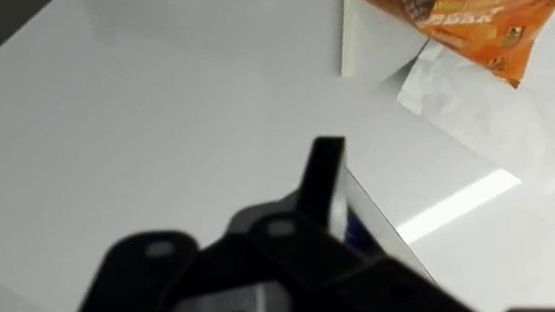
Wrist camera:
For this image, determine the depth of pixel 342,55. Answer in cm. A rough figure will do.
Approximately 43 cm.
Estimate the camera's range to pixel 386,283. Answer in cm. A rough figure will do.
Approximately 9 cm.
Along the viewing direction, how far away is the white napkin at 523,112 (cm)? A rough figure will do.
Approximately 40 cm.
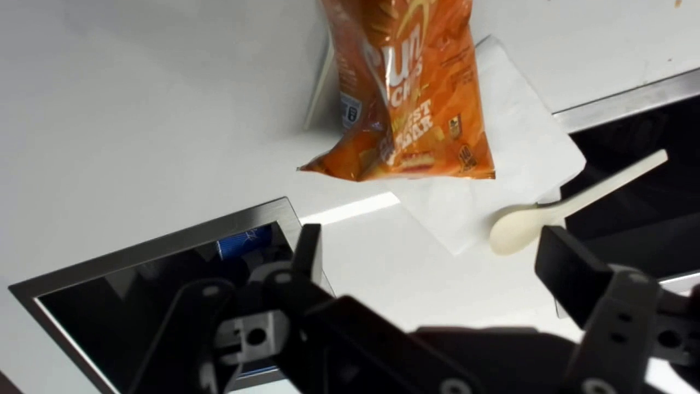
For this image, determine the depth of pixel 31,113. Answer in cm. A rough figure will do.
Approximately 30 cm.
Estimate the camera's range to pixel 671,213. Answer in cm. A rough figure will do.
Approximately 31 cm.
Along the viewing direction, how far away is the smooth white counter at 164,137 (cm)? A rough figure will do.
Approximately 30 cm.
